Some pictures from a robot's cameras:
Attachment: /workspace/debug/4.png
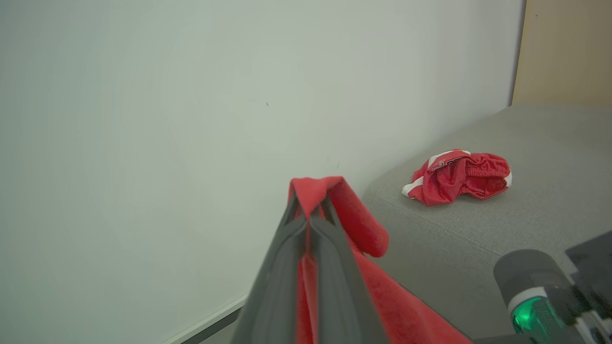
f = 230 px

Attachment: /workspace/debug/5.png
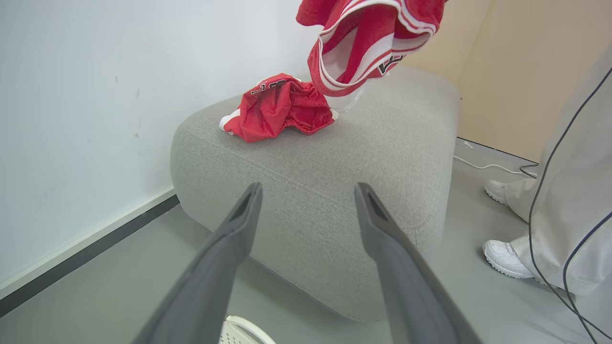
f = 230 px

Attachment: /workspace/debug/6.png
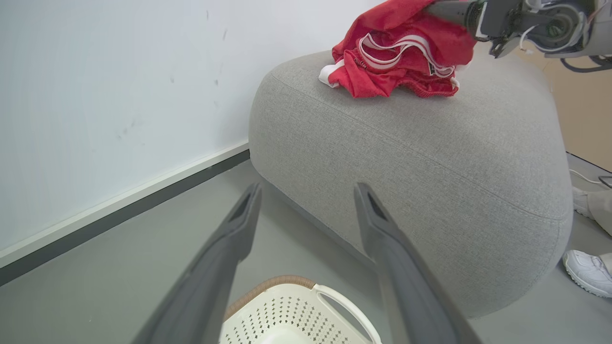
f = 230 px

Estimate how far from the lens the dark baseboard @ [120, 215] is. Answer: about 49.0 centimetres
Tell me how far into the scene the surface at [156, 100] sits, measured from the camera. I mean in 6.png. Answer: about 43.6 centimetres
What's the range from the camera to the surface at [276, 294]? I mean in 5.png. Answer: about 54.9 centimetres
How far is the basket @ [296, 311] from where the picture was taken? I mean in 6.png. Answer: about 39.6 centimetres
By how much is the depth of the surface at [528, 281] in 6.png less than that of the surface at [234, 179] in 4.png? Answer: 30.1 centimetres
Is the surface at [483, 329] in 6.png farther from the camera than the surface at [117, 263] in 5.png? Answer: no
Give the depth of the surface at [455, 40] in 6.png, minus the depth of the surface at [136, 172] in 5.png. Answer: -27.5 centimetres
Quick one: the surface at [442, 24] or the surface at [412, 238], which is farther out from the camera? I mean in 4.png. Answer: the surface at [442, 24]
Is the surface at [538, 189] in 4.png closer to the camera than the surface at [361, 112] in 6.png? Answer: no
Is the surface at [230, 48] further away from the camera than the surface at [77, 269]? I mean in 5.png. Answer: yes
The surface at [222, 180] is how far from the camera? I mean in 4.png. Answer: about 57.2 centimetres
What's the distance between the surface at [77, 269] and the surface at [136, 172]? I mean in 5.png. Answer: about 26.0 centimetres
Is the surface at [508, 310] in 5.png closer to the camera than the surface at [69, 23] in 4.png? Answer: no
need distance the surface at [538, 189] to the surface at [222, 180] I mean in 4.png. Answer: about 71.0 centimetres
